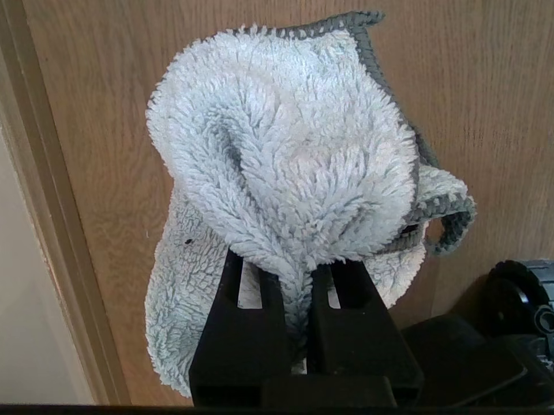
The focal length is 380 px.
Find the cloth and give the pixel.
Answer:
[287,155]

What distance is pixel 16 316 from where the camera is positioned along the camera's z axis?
39.2 centimetres

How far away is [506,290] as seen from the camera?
47.9 cm

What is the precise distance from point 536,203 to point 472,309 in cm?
17.3

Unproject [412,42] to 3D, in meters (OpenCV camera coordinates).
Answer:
(0.148, -0.180, 0.421)

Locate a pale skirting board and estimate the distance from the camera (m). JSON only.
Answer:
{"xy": [39, 172], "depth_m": 0.408}

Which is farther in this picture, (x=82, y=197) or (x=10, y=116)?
(x=82, y=197)

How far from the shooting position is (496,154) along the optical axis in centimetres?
47.1

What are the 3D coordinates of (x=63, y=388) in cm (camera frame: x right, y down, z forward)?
(-28.8, 24.4, 48.1)

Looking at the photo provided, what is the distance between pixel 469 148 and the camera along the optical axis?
1.537ft

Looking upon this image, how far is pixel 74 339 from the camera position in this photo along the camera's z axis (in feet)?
1.626

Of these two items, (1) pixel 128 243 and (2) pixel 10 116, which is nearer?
(2) pixel 10 116

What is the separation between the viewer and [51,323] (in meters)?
0.452

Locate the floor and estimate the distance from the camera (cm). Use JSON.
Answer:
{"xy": [517, 86], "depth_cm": 44.0}

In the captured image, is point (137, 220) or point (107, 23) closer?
point (107, 23)

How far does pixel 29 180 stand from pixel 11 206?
0.035m

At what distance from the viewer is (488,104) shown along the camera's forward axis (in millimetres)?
448

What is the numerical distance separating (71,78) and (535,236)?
608 millimetres

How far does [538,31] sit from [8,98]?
558 millimetres

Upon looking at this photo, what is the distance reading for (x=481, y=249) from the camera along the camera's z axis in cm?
52.3
